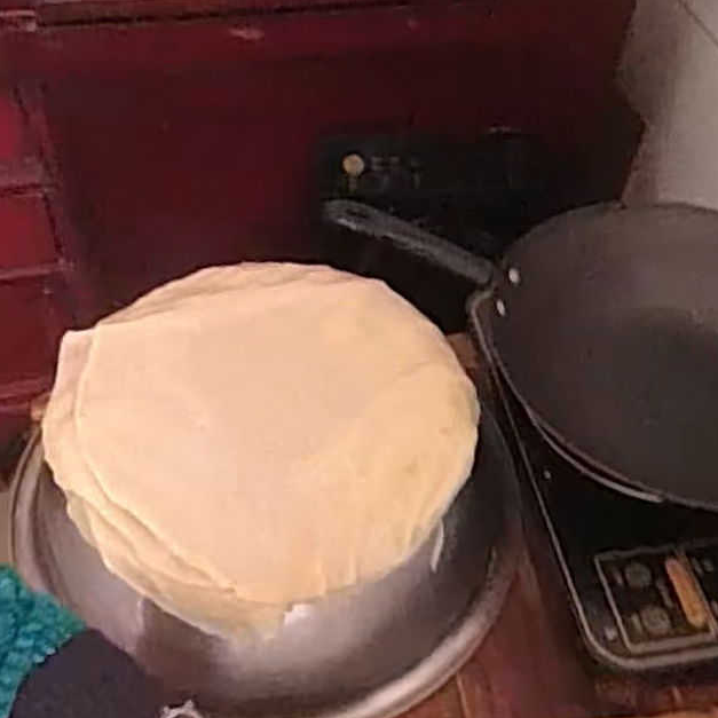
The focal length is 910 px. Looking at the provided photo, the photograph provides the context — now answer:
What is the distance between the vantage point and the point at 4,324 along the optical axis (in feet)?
3.884

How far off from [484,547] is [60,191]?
664 mm

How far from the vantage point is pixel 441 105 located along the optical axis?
105.7cm

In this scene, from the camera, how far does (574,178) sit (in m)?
1.110

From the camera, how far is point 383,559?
60.1 cm

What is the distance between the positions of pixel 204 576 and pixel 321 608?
88 mm

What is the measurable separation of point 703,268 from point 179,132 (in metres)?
0.594

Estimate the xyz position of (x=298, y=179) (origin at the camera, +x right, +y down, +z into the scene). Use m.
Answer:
(-0.075, -0.222, 1.118)

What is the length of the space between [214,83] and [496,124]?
1.092 ft

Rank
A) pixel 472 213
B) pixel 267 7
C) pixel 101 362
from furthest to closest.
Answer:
pixel 472 213 → pixel 267 7 → pixel 101 362

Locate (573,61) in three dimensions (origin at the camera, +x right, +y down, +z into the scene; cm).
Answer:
(24.1, -33.5, 102.0)

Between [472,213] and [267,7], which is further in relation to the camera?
[472,213]

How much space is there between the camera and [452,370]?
0.679 metres

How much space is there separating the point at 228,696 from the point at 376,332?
0.280 m

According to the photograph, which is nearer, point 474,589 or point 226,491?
point 226,491

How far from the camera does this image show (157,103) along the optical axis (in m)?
1.011

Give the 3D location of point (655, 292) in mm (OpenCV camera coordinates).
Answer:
(259, -58, 800)

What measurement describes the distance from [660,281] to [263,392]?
37.3 cm

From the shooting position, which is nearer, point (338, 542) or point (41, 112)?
point (338, 542)

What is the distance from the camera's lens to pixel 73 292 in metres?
1.170

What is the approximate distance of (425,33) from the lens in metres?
0.983

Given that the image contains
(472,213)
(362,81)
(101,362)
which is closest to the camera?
(101,362)

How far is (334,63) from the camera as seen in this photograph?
39.42 inches
